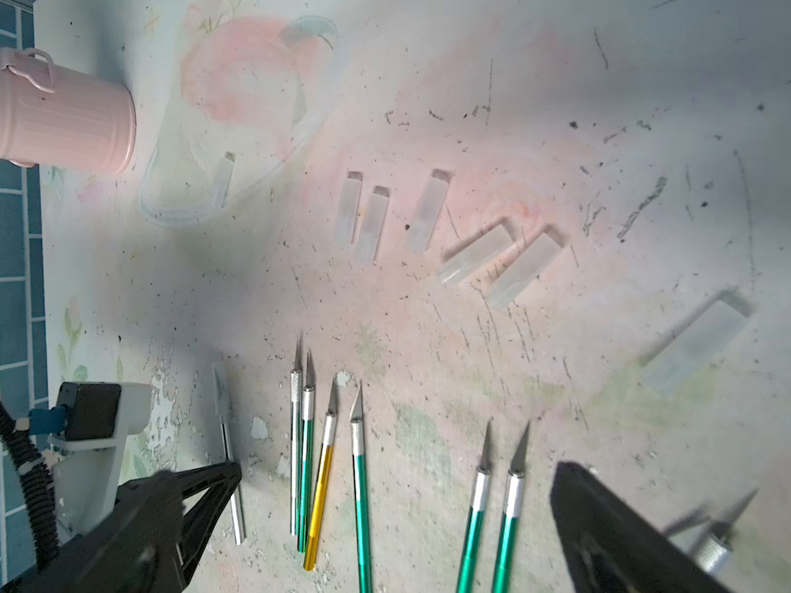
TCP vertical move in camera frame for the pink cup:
up
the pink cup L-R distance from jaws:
27.2 cm to the left
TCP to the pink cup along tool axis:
30.4 cm
